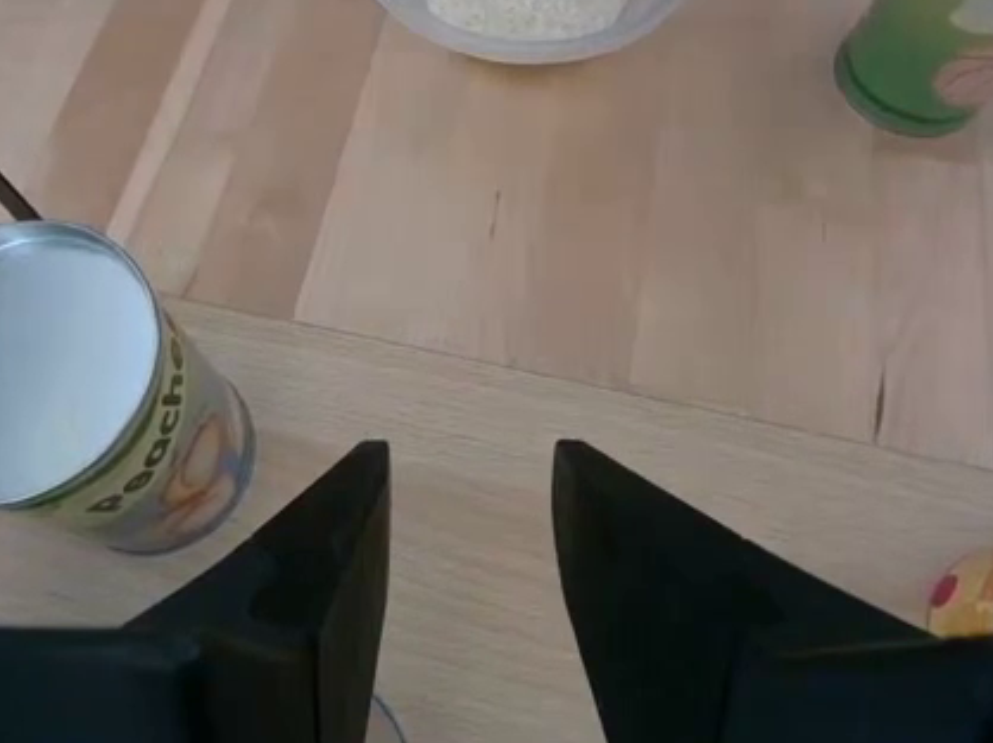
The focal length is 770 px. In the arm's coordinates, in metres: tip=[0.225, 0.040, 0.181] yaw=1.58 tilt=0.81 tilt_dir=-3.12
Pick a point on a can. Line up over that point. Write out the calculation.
Can: pixel (53, 414)
Going straight down, the gripper lands at: (438, 604)
Error right in the picture ≈ -0.088 m
Error up in the picture ≈ 0.029 m
Picture right, in the arm's axes = (cos(yaw), sin(yaw)) = (cos(1.58), sin(1.58)) = (-0.009, 1.000)
Picture up, in the arm's axes = (-sin(yaw), cos(yaw)) = (-1.000, -0.009)
Move = error right × picture right + error up × picture up = -0.088 × (-0.009, 1.000) + 0.029 × (-1.000, -0.009) = (-0.028, -0.088) m
Goal = tip + move = (0.225, 0.040) + (-0.028, -0.088) = (0.197, -0.048) m
Length of the move = √((-0.028)² + (-0.088)²) = 0.092 m
Lined up before the move (within 0.02 m)? 0.092 ≥ 0.02, so no
